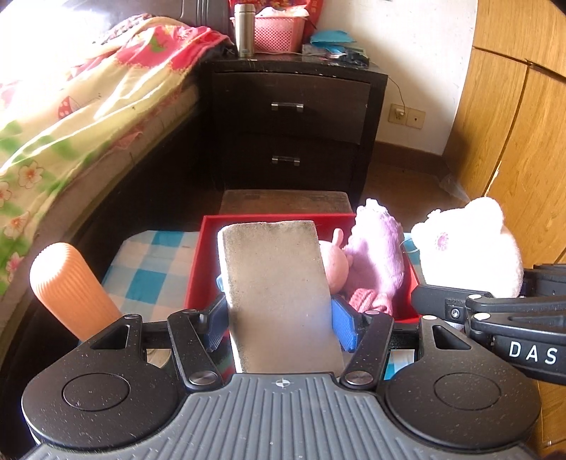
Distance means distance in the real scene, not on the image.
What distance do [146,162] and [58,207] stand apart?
0.263 meters

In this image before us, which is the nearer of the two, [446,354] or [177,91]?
[446,354]

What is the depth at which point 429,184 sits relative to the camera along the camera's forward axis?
41.49 inches

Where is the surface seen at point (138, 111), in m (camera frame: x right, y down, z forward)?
(-0.289, -0.257, 0.429)

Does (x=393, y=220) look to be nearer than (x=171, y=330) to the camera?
No

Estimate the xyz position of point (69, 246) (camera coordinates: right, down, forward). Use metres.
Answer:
(-0.172, 0.006, 0.162)

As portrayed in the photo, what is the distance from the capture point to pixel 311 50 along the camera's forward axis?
70.9 cm

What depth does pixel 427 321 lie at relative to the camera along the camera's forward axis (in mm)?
86

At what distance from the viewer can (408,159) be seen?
1.092m

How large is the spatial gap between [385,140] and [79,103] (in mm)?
1151

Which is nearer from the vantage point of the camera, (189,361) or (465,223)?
(189,361)

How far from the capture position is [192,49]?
1.854 feet

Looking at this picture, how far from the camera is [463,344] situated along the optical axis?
6.8cm

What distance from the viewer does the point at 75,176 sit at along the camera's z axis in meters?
0.305

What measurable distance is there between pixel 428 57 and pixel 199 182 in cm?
102.8

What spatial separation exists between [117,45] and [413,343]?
1083 millimetres

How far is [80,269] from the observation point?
165 millimetres
